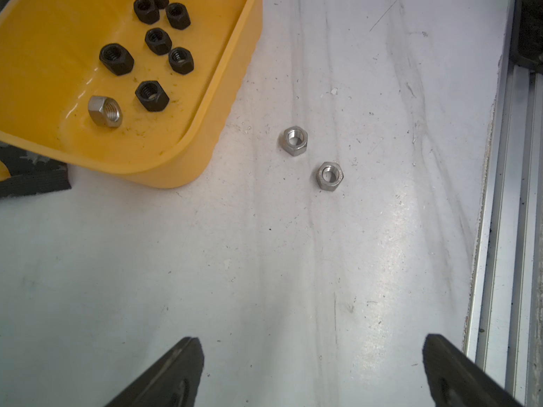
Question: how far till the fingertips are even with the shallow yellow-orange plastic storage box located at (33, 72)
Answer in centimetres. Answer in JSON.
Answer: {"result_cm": 15.0}

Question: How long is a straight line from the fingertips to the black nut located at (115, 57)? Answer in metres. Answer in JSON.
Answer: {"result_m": 0.294}

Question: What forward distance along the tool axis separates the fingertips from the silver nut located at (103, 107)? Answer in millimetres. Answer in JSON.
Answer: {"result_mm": 153}

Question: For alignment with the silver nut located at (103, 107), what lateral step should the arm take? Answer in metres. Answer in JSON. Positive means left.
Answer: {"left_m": 0.169}

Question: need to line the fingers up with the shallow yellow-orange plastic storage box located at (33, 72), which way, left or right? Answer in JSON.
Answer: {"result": "left"}

